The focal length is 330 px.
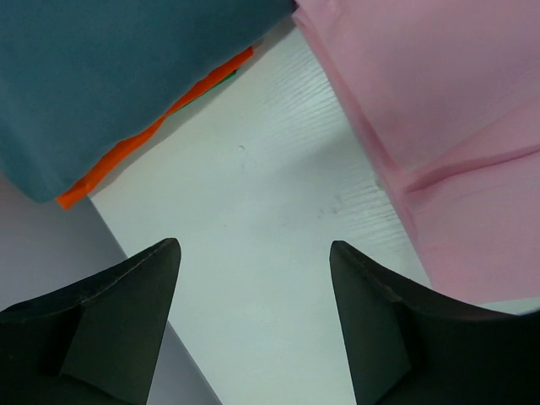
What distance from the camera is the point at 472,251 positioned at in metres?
0.210

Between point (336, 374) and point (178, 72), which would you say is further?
point (336, 374)

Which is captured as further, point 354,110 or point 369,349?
point 354,110

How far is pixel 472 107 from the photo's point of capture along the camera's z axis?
7.07 inches

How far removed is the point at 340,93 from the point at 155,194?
19.0cm

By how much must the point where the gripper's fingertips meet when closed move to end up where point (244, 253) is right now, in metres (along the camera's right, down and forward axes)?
(-0.014, 0.023, 0.141)

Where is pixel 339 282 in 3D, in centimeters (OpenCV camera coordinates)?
(2.9, 3.0, 13.2)

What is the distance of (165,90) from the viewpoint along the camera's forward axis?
19.0cm

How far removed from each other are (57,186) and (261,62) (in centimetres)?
18.7

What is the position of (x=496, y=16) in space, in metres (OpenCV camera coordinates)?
(0.114, -0.095, 0.162)

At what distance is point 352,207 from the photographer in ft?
0.765

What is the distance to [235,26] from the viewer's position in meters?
0.169

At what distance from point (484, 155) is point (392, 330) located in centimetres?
15.6

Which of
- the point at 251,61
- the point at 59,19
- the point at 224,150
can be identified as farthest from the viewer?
the point at 224,150

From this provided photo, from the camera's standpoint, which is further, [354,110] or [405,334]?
[354,110]

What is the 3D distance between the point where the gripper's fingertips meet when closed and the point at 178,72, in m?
0.107

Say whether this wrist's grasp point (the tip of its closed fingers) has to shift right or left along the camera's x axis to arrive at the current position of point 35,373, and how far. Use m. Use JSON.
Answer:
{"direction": "left", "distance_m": 0.037}

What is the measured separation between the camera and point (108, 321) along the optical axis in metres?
0.084

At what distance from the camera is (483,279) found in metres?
0.214

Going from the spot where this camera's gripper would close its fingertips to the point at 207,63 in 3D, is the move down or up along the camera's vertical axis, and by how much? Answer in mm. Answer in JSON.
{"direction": "up", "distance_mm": 97}

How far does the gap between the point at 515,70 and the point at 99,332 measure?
214mm

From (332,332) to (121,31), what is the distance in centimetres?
26.5

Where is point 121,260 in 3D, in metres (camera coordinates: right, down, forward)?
(-0.171, 0.062, 0.389)

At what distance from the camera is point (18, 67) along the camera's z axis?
20.0 centimetres

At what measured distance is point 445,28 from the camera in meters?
0.172

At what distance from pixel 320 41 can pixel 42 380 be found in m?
0.184

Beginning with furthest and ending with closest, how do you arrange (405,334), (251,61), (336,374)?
(336,374) → (251,61) → (405,334)
